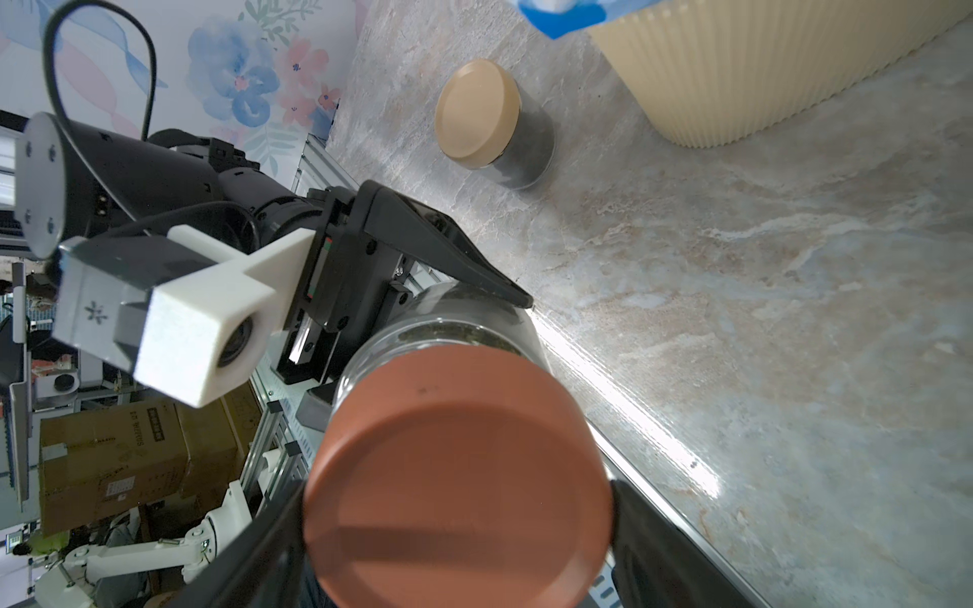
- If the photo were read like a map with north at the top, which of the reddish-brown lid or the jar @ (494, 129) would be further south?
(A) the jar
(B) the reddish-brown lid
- B
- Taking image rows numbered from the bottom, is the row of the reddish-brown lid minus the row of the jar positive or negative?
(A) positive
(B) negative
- B
